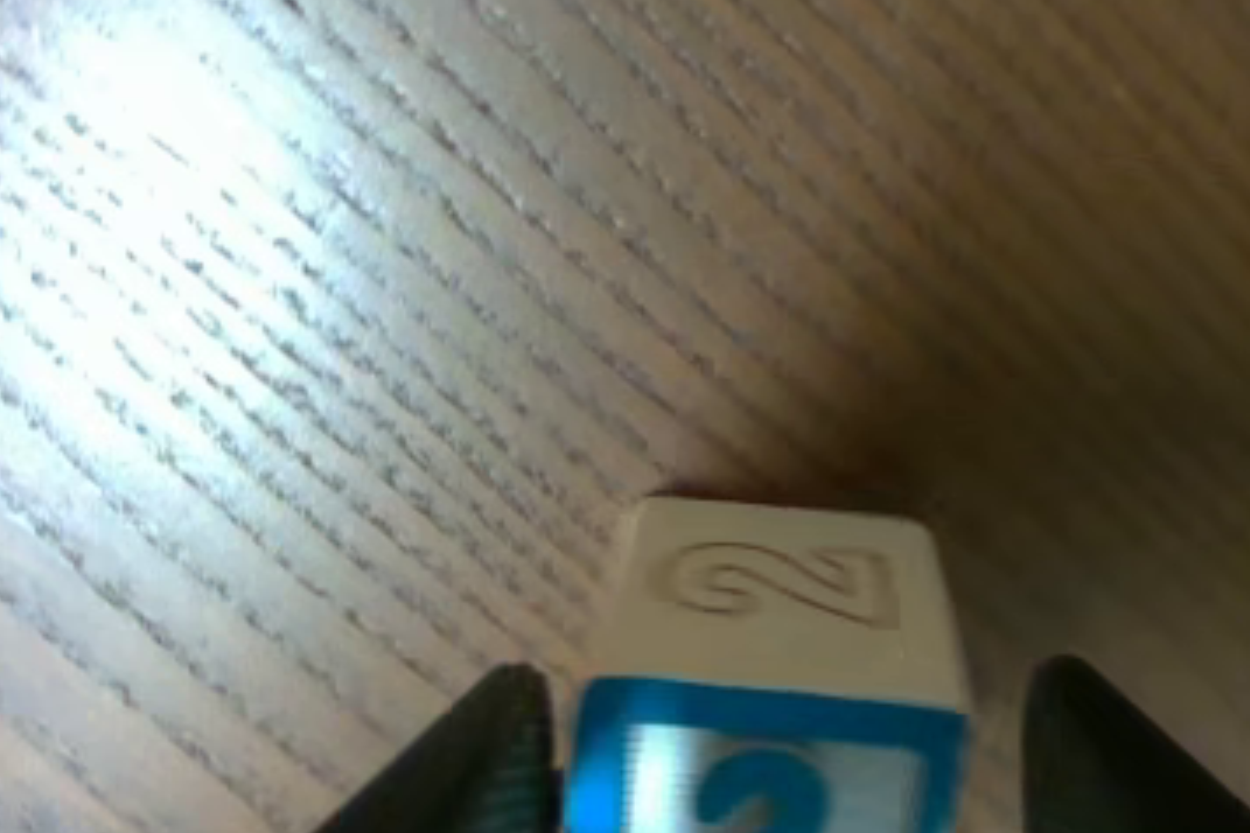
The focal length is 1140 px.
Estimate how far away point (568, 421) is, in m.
0.110
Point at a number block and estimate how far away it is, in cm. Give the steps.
Pixel: (775, 698)
Edges: (579, 727), (959, 761)
Size in pixels = sqrt((959 - 579)**2 + (761 - 727)**2) = 382 px
Actual size ~ 2.8 cm
Distance from the camera = focal length * actual size / size in pixels = 1140 * 2.8 / 382 = 8.4 cm
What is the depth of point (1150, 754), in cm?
7.7
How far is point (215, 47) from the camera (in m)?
0.100
